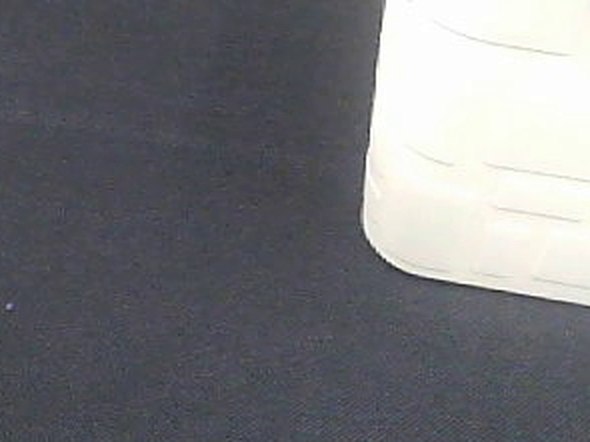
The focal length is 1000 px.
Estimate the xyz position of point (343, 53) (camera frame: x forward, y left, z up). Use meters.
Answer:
(0.556, -0.027, 0.092)

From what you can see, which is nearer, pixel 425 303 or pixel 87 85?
pixel 425 303

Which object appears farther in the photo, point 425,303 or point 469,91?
point 425,303

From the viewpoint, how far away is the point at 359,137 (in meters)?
0.514

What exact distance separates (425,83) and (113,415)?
0.584ft

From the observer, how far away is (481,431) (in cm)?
40.7

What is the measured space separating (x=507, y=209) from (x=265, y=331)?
115mm

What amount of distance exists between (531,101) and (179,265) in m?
0.179

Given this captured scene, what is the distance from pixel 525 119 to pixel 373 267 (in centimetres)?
12.7

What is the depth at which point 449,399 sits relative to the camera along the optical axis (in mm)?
415

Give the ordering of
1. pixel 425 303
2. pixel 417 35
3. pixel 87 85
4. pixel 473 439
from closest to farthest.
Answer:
pixel 417 35 → pixel 473 439 → pixel 425 303 → pixel 87 85

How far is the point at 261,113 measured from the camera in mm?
520

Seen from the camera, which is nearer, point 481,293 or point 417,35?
point 417,35

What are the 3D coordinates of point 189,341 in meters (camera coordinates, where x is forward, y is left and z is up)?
(0.423, 0.045, -0.051)

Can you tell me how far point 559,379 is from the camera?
1.400 ft

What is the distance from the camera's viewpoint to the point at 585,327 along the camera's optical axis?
0.446 metres

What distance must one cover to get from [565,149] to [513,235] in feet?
0.189

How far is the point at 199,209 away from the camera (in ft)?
1.550

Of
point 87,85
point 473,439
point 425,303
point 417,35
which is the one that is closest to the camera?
point 417,35

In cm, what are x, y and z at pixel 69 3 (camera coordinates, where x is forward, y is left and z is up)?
(56.3, 12.5, 12.0)

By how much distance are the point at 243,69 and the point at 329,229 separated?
0.387 feet

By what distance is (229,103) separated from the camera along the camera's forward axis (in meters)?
0.522

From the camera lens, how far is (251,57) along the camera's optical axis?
0.547 metres
